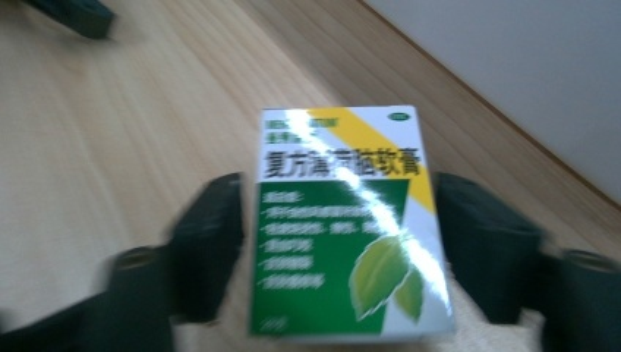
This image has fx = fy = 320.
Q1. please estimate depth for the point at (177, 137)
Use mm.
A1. roughly 146 millimetres

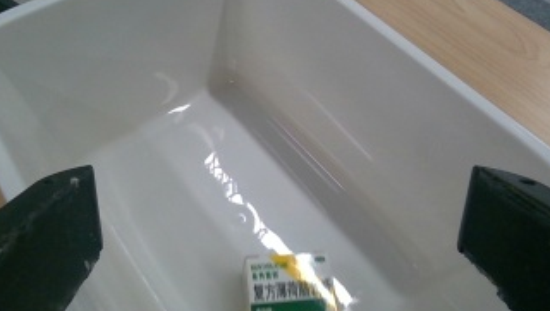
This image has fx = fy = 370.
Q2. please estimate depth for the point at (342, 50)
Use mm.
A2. roughly 237 millimetres

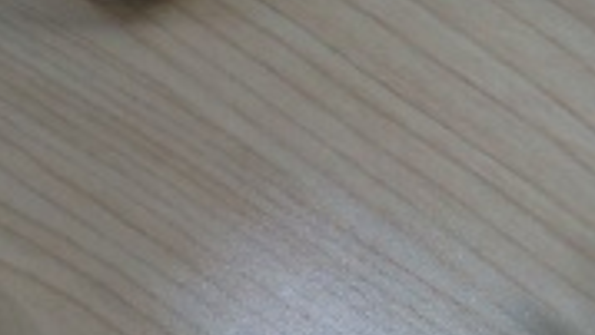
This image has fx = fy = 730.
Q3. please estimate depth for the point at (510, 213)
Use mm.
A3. roughly 116 millimetres

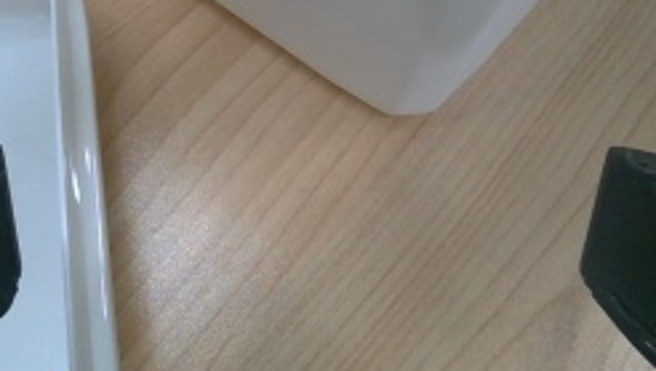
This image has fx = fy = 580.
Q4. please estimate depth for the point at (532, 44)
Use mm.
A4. roughly 183 millimetres

